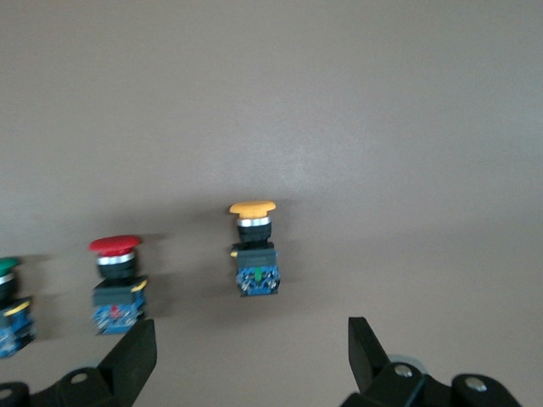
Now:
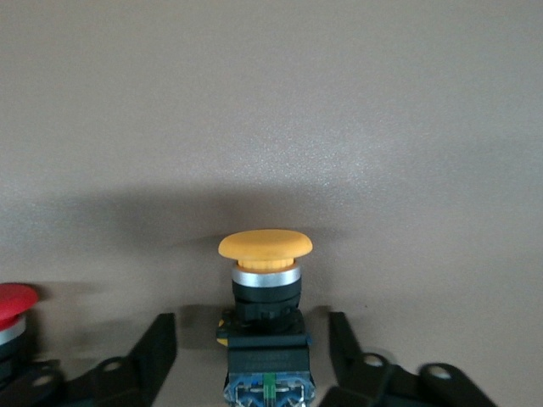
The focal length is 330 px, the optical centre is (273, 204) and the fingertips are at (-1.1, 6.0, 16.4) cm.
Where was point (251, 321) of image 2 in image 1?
[247, 243]
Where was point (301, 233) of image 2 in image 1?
[271, 201]
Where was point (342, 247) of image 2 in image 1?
[295, 208]
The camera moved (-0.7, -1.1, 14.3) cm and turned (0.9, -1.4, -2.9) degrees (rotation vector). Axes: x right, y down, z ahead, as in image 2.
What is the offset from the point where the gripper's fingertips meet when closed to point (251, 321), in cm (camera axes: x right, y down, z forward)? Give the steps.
Match in image 1: (247, 243)
Lens distortion: small
With the camera's turn undone = (247, 243) rotated by (-0.9, 1.4, 2.9) degrees = (253, 247)
Disparity in y = 247 - 321 = -74 px
Pixels from centre = 247 - 204 = 43 px
Depth = (focal length * move down - pixels from centre * move ahead) / disparity = (330 * (-1.1) - 43 * 14.3) / (-74) = (-363 - 614.9) / (-74) = -977.9 / (-74) = 13.2 cm
Right of the camera = (x - centre x) * depth / focal length = (251 - 273) * 13.2 / 330 = -0.9 cm
Down from the camera = (y - centre y) * depth / focal length = (321 - 204) * 13.2 / 330 = 4.7 cm
Offset = (right, down, depth) - fingertips = (-0.9, 4.7, 13.2) - (-1.1, 6.0, 16.4) = (0.2, -1.3, -3.2) cm
Between the fingers? maybe
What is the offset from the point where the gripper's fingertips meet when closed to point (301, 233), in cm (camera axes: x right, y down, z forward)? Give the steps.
Match in image 1: (271, 201)
Lens distortion: small
With the camera's turn undone = (271, 201) rotated by (-0.9, 1.4, 2.9) degrees = (279, 206)
Disparity in y = 206 - 233 = -27 px
Pixels from centre = 206 - 204 = 2 px
Depth = (focal length * move down - pixels from centre * move ahead) / disparity = (330 * (-1.1) - 2 * 14.3) / (-27) = (-363 - 28.6) / (-27) = -391.6 / (-27) = 14.5 cm
Right of the camera = (x - centre x) * depth / focal length = (301 - 273) * 14.5 / 330 = 1.2 cm
Down from the camera = (y - centre y) * depth / focal length = (233 - 204) * 14.5 / 330 = 1.3 cm
Offset = (right, down, depth) - fingertips = (1.2, 1.3, 14.5) - (-1.1, 6.0, 16.4) = (2.3, -4.7, -1.9) cm
Between the fingers? no
